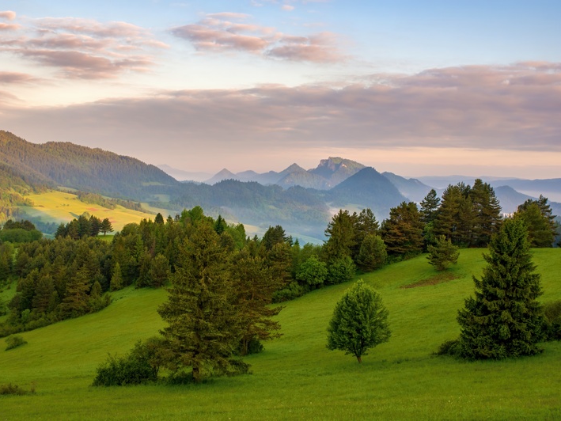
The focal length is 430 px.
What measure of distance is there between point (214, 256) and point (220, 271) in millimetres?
1336

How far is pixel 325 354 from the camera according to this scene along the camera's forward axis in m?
45.1

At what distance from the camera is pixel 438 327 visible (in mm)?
46100

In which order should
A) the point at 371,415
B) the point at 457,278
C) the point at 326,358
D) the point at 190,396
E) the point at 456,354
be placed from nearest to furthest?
1. the point at 371,415
2. the point at 190,396
3. the point at 456,354
4. the point at 326,358
5. the point at 457,278

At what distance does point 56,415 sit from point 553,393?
3000 cm

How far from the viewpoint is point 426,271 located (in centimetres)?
7528

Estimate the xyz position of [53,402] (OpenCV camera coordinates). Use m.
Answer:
(-16.43, 13.89, 30.36)

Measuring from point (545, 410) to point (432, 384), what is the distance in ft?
27.0

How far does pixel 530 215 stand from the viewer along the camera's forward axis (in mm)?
80305

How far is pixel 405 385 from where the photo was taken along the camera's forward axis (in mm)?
29820

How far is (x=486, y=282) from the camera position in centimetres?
3503

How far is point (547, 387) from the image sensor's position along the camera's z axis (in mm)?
25943

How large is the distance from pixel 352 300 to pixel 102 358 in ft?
120

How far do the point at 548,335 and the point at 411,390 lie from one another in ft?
52.5

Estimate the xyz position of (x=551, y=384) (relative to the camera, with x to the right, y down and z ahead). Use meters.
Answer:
(16.50, 10.62, 26.47)

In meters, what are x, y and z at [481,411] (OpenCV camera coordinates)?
(10.40, 10.41, 22.38)

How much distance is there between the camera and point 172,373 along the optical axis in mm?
35473

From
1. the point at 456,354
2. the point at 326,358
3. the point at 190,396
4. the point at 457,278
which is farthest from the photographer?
the point at 457,278

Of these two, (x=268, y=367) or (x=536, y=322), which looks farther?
(x=268, y=367)

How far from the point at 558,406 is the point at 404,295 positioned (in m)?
42.2

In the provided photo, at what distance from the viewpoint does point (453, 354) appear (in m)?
36.7

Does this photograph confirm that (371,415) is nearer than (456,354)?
Yes

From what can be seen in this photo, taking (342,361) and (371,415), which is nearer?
(371,415)
